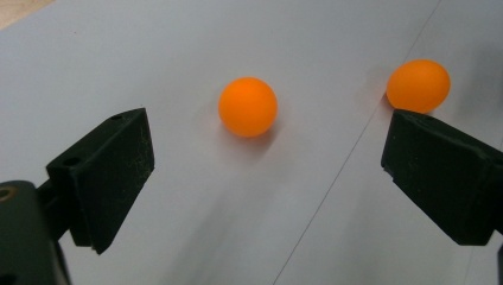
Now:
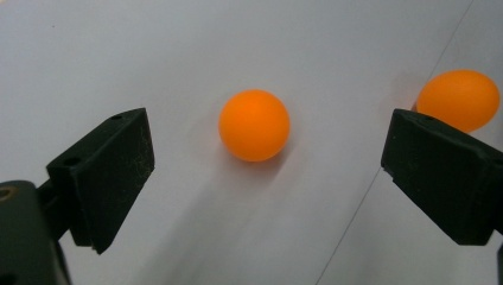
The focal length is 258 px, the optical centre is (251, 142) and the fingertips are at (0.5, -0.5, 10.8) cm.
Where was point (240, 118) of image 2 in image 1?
[237, 99]
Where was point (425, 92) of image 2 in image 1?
[392, 80]
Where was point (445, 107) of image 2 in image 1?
[407, 90]
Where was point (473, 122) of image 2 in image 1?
[431, 101]
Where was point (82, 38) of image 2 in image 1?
[98, 42]
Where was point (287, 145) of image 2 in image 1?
[277, 124]
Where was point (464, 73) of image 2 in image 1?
[421, 62]
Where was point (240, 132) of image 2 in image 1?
[236, 110]
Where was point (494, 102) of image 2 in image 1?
[446, 85]
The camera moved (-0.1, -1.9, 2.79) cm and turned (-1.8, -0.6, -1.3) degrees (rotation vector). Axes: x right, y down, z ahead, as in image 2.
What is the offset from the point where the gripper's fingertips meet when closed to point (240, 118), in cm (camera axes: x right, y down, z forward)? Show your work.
Match in image 1: (237, 99)
Lens distortion: small
Without the rotation = (237, 99) rotated by (1.8, 0.6, 1.3) degrees = (241, 90)
Shift in y = 90 - 118 = -28 px
Pixels from centre = 90 - 142 = -52 px
Depth = (focal length * move down - pixels from centre * move ahead) / shift = (258 * (-1.9) - (-52) * 2.79) / (-28) = (-490.2 - (-145.08)) / (-28) = -345.12 / (-28) = 12.3 cm
Right of the camera = (x - centre x) * depth / focal length = (240 - 251) * 12.3 / 258 = -0.5 cm
Down from the camera = (y - centre y) * depth / focal length = (118 - 142) * 12.3 / 258 = -1.1 cm
Offset = (right, down, depth) - fingertips = (-0.5, -1.1, 12.3) - (0.5, -0.5, 10.8) = (-1.0, -0.6, 1.5) cm
Would the fingertips close on that exact spot? no
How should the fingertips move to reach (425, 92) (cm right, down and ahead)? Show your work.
Match in image 1: (392, 80)
Lens distortion: small
Without the rotation = (392, 80) rotated by (1.8, 0.6, 1.3) degrees = (398, 74)
Shift in x = 398 - 425 = -27 px
Pixels from centre = 398 - 251 = 147 px
Depth = (focal length * move right - pixels from centre * move ahead) / shift = (258 * (-0.1) - 147 * 2.79) / (-27) = (-25.8 - 410.13) / (-27) = -435.93 / (-27) = 16.1 cm
Right of the camera ≈ 11.0 cm
Down from the camera ≈ -3.2 cm
Offset = (right, down, depth) - fingertips = (11.0, -3.2, 16.1) - (0.5, -0.5, 10.8) = (10.5, -2.7, 5.3) cm
Would the fingertips close on that exact spot? no
